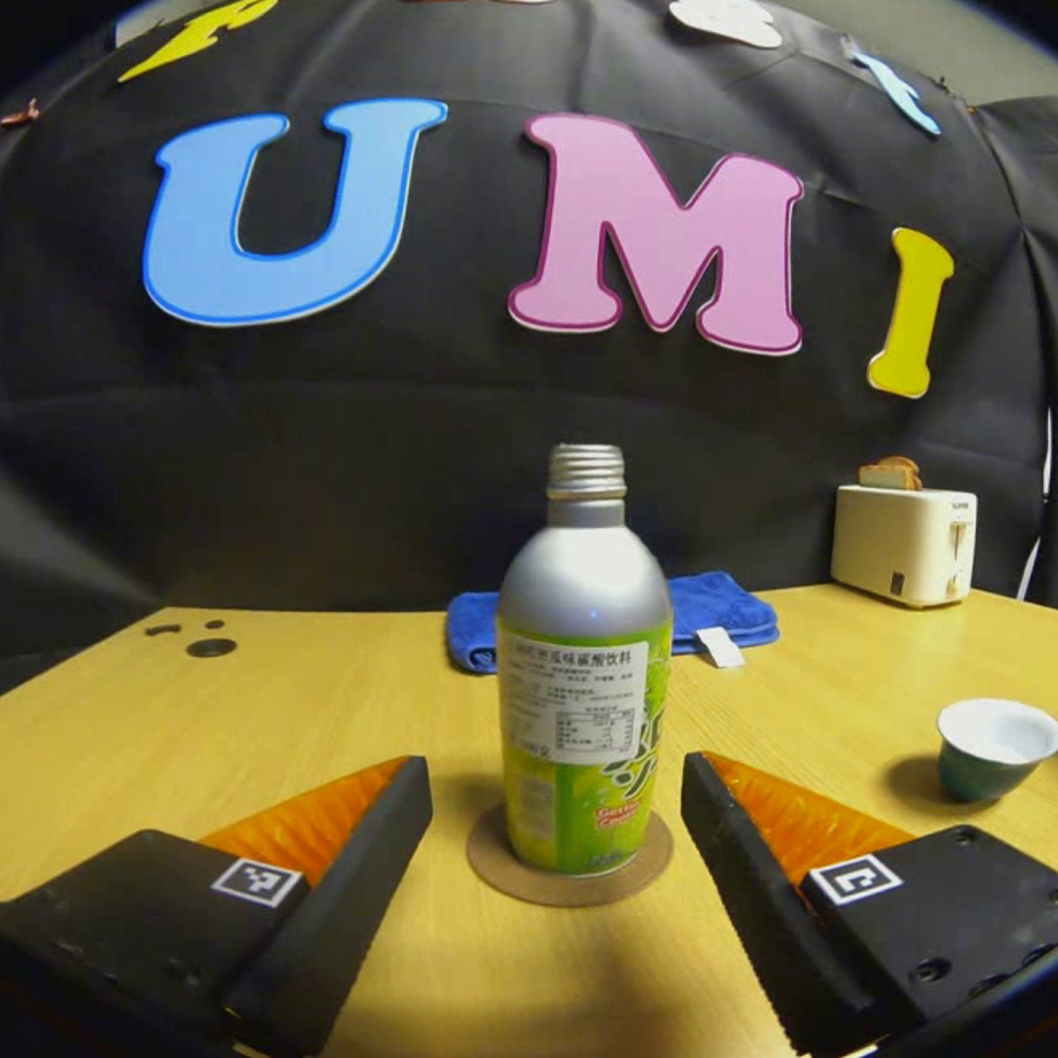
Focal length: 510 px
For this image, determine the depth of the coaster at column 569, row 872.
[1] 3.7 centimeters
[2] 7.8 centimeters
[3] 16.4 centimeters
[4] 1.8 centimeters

3

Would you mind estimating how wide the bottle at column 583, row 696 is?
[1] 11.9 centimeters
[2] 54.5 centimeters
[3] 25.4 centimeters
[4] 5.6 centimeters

4

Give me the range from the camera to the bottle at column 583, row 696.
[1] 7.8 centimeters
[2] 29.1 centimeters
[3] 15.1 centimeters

3

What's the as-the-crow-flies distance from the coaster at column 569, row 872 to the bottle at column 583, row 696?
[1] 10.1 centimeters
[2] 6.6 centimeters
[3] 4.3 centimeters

1

